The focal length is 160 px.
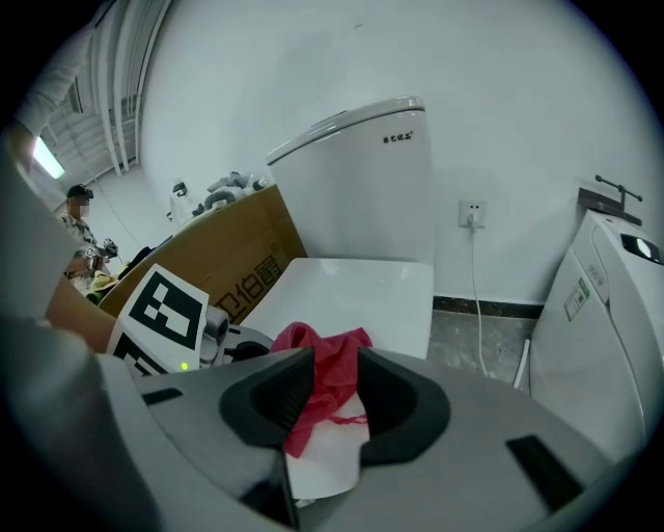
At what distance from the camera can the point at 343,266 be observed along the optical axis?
35.0cm

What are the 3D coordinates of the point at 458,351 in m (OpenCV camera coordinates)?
(0.479, 0.326, 0.469)

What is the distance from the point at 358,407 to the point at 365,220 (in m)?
0.318

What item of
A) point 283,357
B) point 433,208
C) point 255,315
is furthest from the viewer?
point 255,315

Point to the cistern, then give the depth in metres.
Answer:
(358, 178), 0.269 metres

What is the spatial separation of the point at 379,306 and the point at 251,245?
39.4 centimetres

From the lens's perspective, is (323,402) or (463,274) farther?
(463,274)

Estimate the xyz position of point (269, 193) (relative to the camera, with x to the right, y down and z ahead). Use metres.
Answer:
(-0.211, -0.239, 0.459)

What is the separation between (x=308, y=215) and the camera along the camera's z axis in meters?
0.384

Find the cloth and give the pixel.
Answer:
(324, 379)

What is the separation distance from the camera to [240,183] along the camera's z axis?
59.2cm

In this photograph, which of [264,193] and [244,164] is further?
[244,164]

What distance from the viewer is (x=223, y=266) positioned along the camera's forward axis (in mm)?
370

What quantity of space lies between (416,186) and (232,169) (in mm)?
889

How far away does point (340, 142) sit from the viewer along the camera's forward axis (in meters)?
0.239

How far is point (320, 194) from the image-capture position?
0.330 metres

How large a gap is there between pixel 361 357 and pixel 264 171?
2.535ft

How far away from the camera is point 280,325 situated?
0.292 meters

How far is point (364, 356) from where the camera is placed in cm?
9.5
